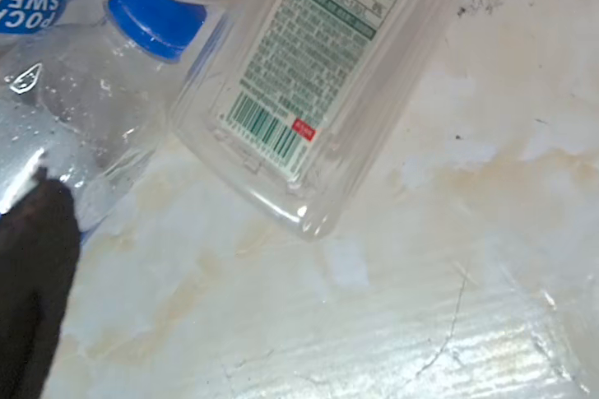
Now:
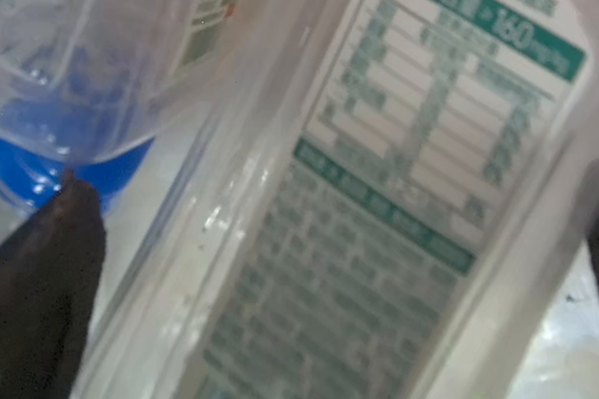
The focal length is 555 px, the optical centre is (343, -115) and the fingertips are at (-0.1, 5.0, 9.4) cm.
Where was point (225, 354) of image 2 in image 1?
[251, 80]
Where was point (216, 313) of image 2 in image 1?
[247, 61]
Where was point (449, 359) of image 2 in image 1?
[362, 79]
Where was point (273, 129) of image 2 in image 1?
out of view
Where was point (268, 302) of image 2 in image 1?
[274, 54]
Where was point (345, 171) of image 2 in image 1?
out of view
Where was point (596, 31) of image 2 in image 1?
out of view
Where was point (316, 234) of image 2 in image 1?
[300, 21]
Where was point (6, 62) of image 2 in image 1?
out of view
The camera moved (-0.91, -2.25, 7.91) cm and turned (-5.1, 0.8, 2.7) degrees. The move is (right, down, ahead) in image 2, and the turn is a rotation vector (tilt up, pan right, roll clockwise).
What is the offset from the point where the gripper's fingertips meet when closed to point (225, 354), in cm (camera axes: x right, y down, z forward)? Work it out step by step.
In image 1: (251, 80)
Lens distortion: small
Corrected for the turn = (251, 80) rotated by (5.1, -0.8, -2.7) degrees = (254, 31)
Shift in y = 31 - 354 = -323 px
Pixels from centre = 31 - (-115) = 146 px
Depth = (focal length * move down - pixels from centre * move ahead) / shift = (555 * (-2.25) - 146 * 7.91) / (-323) = (-1248.75 - 1154.86) / (-323) = -2403.61 / (-323) = 7.4 cm
Right of the camera ≈ -1.6 cm
Down from the camera ≈ 5.9 cm
Offset = (right, down, depth) - fingertips = (-1.6, 5.9, 7.4) - (-0.1, 5.0, 9.4) = (-1.5, 0.9, -2.0) cm
Between the fingers? yes
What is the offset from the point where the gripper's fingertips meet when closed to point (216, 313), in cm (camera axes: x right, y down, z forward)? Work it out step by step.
In image 1: (247, 61)
Lens distortion: small
Corrected for the turn = (247, 61) rotated by (5.1, -0.8, -2.7) degrees = (248, 13)
Shift in y = 13 - 313 = -300 px
Pixels from centre = 13 - (-115) = 128 px
Depth = (focal length * move down - pixels from centre * move ahead) / shift = (555 * (-2.25) - 128 * 7.91) / (-300) = (-1248.75 - 1012.48) / (-300) = -2261.23 / (-300) = 7.5 cm
Right of the camera ≈ -1.7 cm
Down from the camera ≈ 5.5 cm
Offset = (right, down, depth) - fingertips = (-1.7, 5.5, 7.5) - (-0.1, 5.0, 9.4) = (-1.6, 0.5, -1.9) cm
Between the fingers? yes
